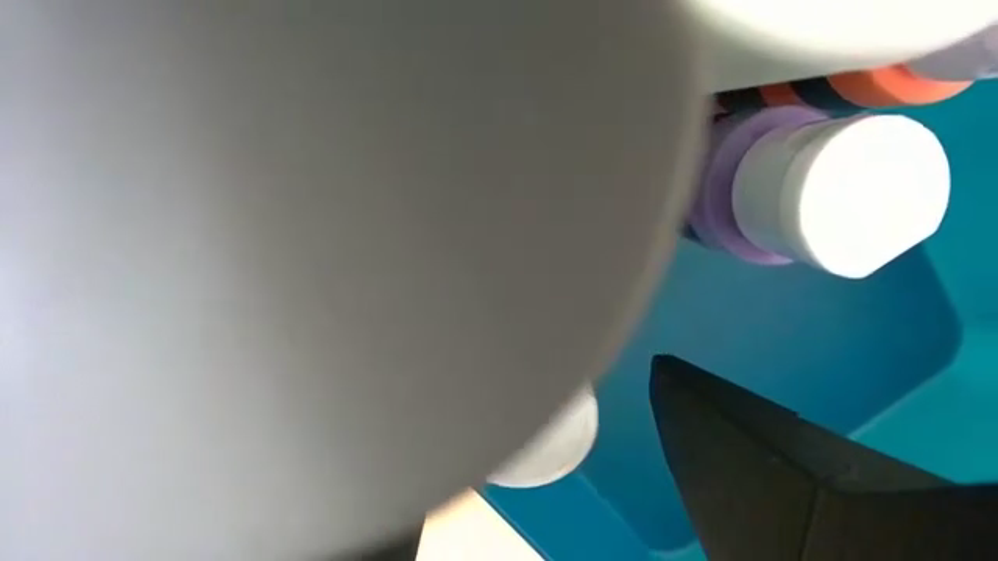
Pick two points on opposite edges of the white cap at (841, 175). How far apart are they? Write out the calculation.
Physical span ≈ 2.5 cm
Edges: (841, 119), (841, 275)
Span in the image = 275 - 119 = 156 px
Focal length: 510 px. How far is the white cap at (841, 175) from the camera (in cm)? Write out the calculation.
Distance = focal length * physical span / span in the image = 510 * 2.5 / 156 = 8.2 cm
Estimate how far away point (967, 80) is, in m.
0.10
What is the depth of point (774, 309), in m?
0.20
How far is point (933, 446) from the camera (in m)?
0.21
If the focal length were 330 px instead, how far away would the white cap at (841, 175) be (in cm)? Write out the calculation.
Distance = focal length * physical span / span in the image = 330 * 2.5 / 156 = 5.3 cm
